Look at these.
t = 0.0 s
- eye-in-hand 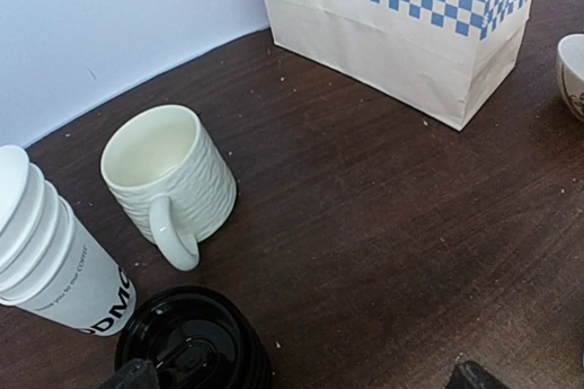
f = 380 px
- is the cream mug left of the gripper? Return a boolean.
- True
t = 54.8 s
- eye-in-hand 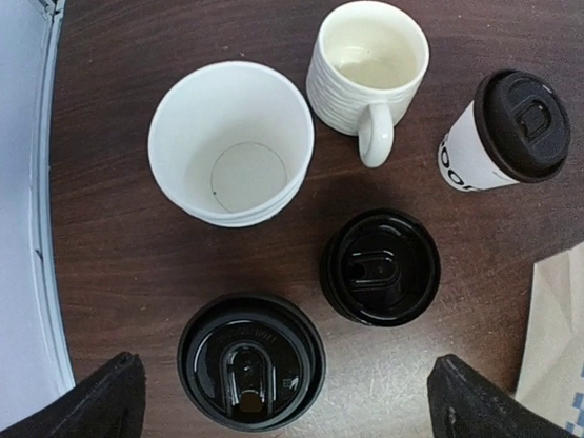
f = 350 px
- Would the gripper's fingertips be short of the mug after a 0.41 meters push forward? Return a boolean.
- False
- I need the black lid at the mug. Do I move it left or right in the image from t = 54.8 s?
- Right
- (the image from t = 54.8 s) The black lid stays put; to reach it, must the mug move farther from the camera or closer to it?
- Closer
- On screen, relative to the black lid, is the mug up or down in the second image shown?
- Up
